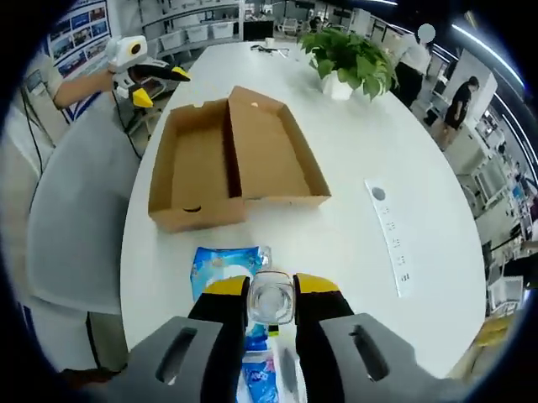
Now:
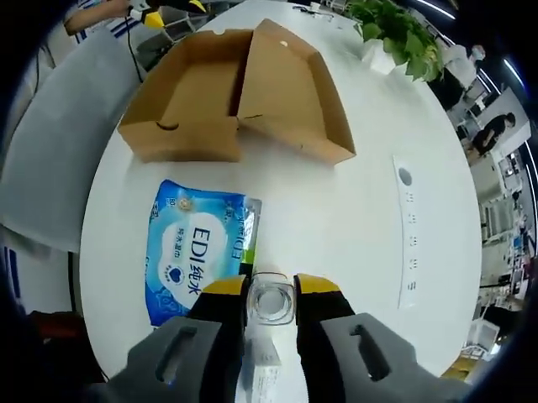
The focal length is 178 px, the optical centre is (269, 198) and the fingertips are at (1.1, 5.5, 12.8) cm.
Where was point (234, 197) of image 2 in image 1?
[253, 250]
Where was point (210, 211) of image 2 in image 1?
[237, 263]
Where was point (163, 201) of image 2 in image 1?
[200, 263]
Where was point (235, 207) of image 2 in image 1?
[255, 257]
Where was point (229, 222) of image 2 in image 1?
[252, 268]
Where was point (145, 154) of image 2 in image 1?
[172, 227]
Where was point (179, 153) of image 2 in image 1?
[201, 224]
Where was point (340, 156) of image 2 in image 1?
[320, 200]
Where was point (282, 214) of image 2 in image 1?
[287, 253]
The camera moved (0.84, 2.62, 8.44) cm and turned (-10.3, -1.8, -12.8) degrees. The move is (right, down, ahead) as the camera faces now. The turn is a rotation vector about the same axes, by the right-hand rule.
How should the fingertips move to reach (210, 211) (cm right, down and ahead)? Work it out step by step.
In image 1: (237, 263)
Lens distortion: small
Without the rotation = (237, 263) rotated by (10.3, 1.8, 12.8) degrees = (235, 221)
Parallax in x = 235 - 210 = 25 px
Pixels from centre = 235 - 269 = -34 px
Depth = (focal length · move right - pixels from centre · move ahead) / parallax = (178 · 0.84 - (-34) · 8.44) / 25 = (149.52 - (-286.96)) / 25 = 436.48 / 25 = 17.5 cm
Right of the camera ≈ -6.1 cm
Down from the camera ≈ 1.4 cm
From the fingertips = (right, down, depth) - fingertips = (-6.1, 1.4, 17.5) - (1.1, 5.5, 12.8) = (-7.2, -4.1, 4.7) cm
If I closed now, would that point be between the fingertips? no
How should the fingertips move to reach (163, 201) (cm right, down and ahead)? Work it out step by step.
In image 1: (200, 263)
Lens distortion: too large to triangulate
Depth ≈ 17.6 cm
Right of the camera ≈ -12.1 cm
Down from the camera ≈ 0.3 cm
From the fingertips = (right, down, depth) - fingertips = (-12.1, 0.3, 17.6) - (1.1, 5.5, 12.8) = (-13.2, -5.2, 4.8) cm
If I closed now, would that point be between the fingertips? no
